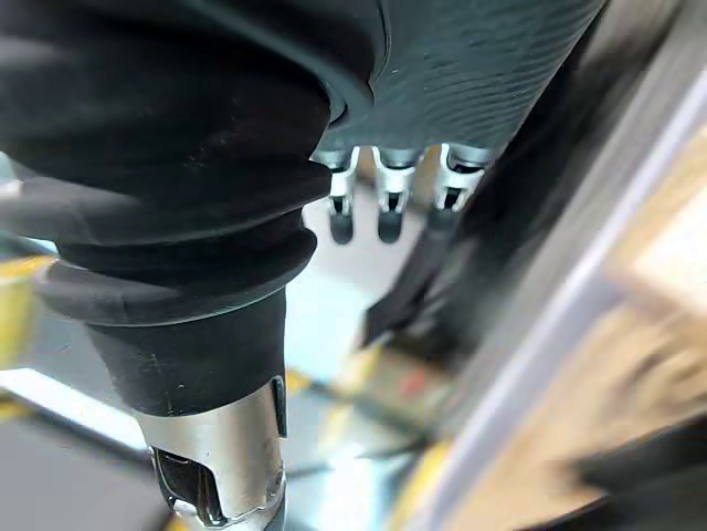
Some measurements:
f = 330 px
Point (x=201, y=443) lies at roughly 8.1 centimetres from the camera.
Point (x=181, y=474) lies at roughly 8.2 centimetres from the camera.
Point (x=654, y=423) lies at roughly 15.0 centimetres from the camera.
